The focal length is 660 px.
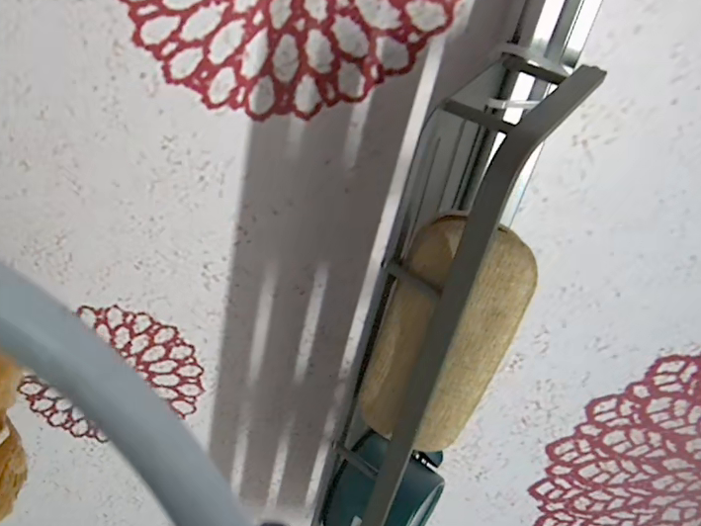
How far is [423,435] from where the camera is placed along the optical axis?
46.1 centimetres

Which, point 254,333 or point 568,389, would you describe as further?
point 568,389

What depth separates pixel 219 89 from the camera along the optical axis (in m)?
0.42

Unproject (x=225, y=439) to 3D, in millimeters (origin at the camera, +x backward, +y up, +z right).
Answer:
(-652, -157, -121)

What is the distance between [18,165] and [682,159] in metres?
0.44

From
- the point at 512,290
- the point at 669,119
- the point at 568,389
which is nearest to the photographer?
the point at 512,290

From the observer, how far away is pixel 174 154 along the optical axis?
448mm

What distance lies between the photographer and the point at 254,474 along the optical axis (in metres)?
0.69

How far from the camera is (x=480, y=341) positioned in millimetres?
409

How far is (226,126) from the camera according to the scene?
17.42 inches

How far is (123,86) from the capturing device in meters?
0.41

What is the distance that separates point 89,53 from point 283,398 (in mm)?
352

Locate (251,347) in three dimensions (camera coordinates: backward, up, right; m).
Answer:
(-0.582, -0.067, -0.086)

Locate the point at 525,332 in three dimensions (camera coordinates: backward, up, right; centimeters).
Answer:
(-60.9, -4.7, 12.4)

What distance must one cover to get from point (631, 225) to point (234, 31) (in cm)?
30.9

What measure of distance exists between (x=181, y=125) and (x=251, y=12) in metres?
0.09

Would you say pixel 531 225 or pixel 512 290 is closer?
pixel 512 290

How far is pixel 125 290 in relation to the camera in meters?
0.52

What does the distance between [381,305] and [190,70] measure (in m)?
0.18

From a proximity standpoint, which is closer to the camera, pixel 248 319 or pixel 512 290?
pixel 512 290

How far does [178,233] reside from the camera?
0.49 m

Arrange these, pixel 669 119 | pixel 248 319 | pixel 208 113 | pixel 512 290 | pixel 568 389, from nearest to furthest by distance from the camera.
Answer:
pixel 512 290, pixel 208 113, pixel 669 119, pixel 248 319, pixel 568 389

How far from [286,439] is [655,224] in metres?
0.34
